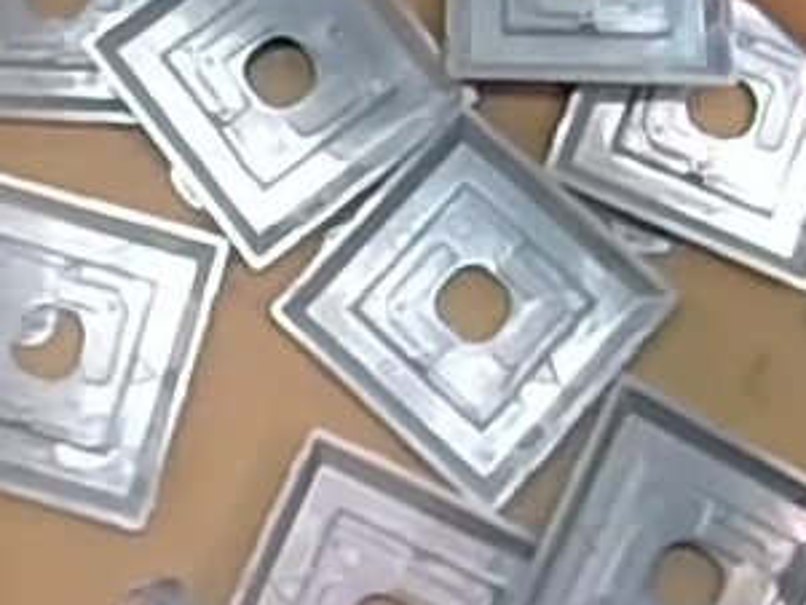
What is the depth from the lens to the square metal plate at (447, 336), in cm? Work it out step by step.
Edge pixels: (363, 205), (586, 412)
True size parallel to the image plane: about 9.4 cm
Apparent size = sqrt((586 - 363)^2 + (412 - 205)^2) = 304 px
Focal length: about 1510 px
Distance = focal length * true size / apparent size = 1510 * 9.4 / 304 = 46.7 cm
